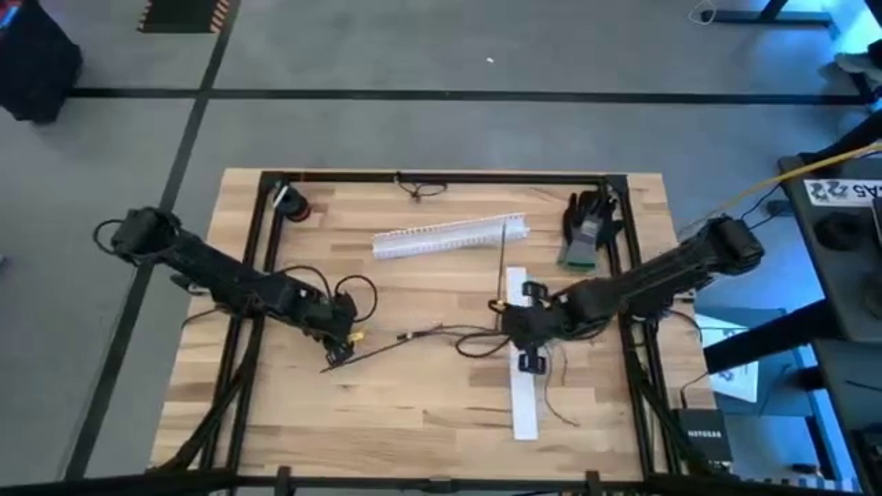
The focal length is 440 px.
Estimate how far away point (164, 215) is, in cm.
71.8
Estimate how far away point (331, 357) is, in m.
0.904
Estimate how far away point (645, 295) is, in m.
0.900
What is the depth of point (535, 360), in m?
0.843
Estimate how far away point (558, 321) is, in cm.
74.4
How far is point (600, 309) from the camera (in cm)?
70.6
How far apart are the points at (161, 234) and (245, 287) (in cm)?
16.0
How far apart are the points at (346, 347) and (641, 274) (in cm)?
57.8
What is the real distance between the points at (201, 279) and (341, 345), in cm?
29.6
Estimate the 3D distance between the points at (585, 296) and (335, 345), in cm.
51.1
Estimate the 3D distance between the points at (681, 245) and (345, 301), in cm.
64.4
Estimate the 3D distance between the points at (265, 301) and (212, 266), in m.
0.104
